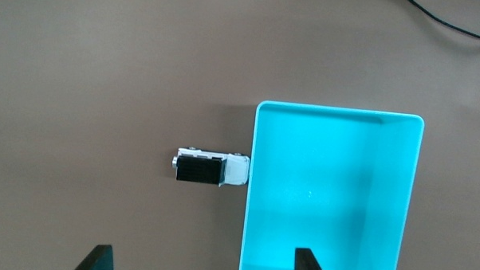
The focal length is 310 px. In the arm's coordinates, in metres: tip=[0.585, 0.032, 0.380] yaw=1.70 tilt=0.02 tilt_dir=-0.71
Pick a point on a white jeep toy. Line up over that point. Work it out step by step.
White jeep toy: at (208, 170)
Where the gripper would land: (222, 145)
Gap right in the picture ≈ -0.021 m
Gap up in the picture ≈ -0.032 m
Picture right, in the arm's axes = (cos(yaw), sin(yaw)) = (cos(1.70), sin(1.70)) = (-0.129, 0.992)
Picture up, in the arm's axes = (-sin(yaw), cos(yaw)) = (-0.992, -0.129)
Move = gap right × picture right + gap up × picture up = -0.021 × (-0.129, 0.992) + (-0.032) × (-0.992, -0.129) = (0.034, -0.017) m
Target = tip + move = (0.585, 0.032) + (0.034, -0.017) = (0.619, 0.015) m
Length of the move = √(0.034² + (-0.017)²) = 0.038 m
Lined up before moving (within 0.02 m)? 0.038 ≥ 0.02, so no
